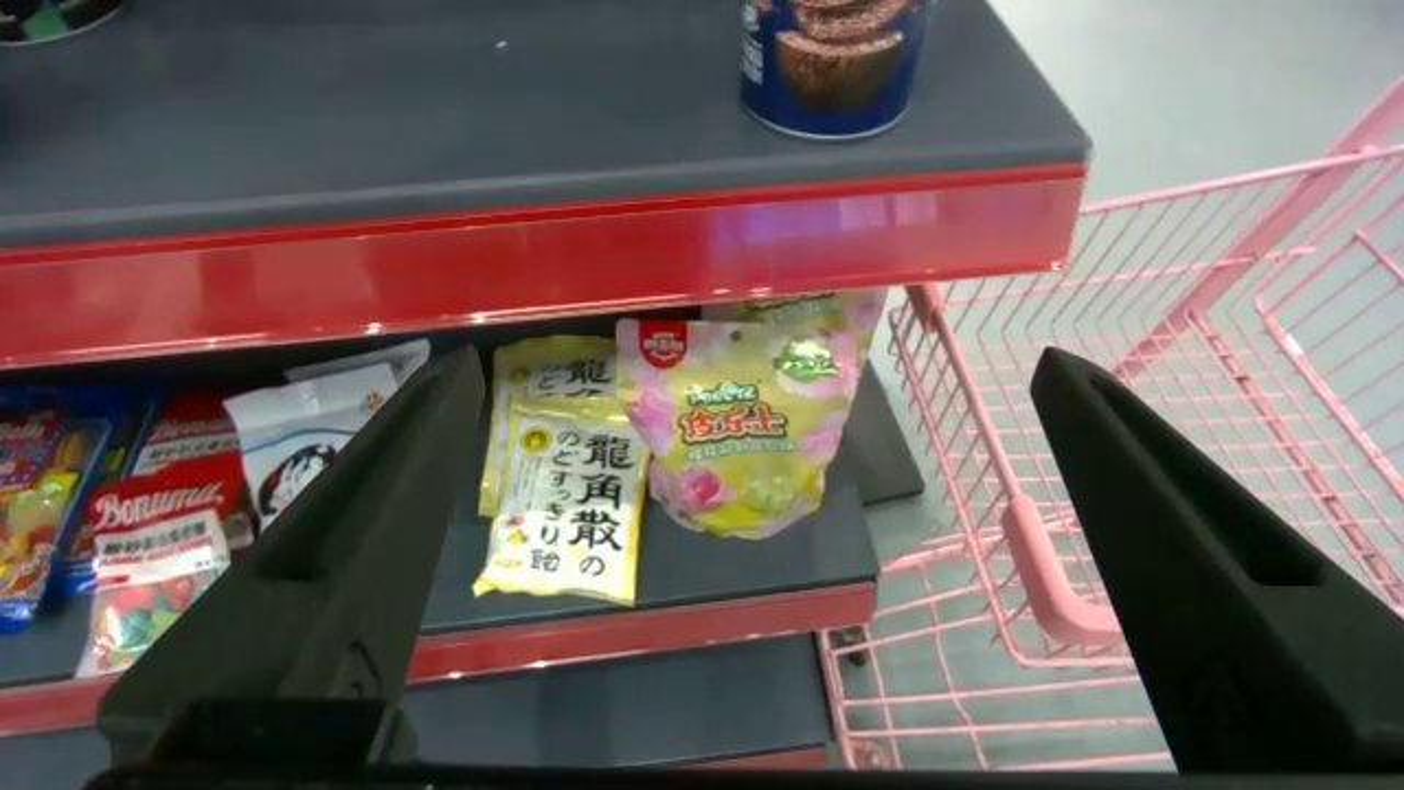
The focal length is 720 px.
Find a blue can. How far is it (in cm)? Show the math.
Pixel: (834, 53)
Endpoints: (742, 70), (915, 70)
Size in pixels = 915 - 742 = 173 px
Real size: about 6.0 cm
Distance = focal length * real size / size in pixels = 720 * 6.0 / 173 = 25.0 cm
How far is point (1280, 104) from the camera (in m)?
1.978
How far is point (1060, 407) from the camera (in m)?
0.117
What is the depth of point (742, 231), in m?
0.254
